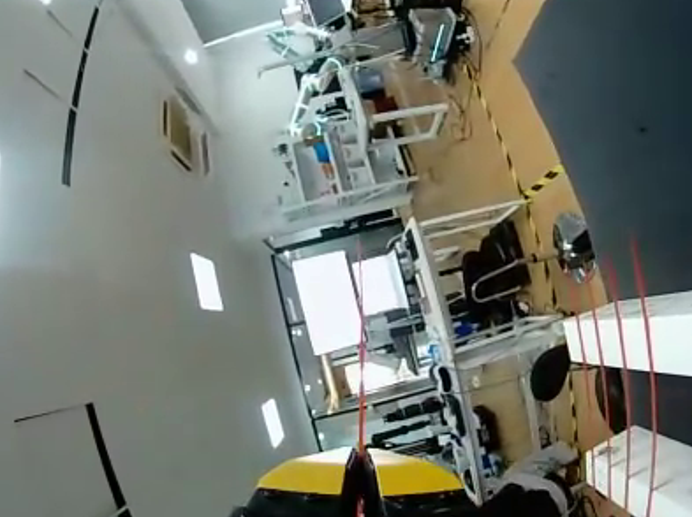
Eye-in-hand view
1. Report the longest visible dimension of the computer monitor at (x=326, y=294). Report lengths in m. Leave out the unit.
0.609
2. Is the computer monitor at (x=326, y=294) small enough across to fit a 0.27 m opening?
Nope.
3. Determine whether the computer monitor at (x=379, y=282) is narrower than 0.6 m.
Yep.
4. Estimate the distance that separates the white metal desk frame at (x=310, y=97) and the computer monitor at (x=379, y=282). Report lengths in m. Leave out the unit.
1.511
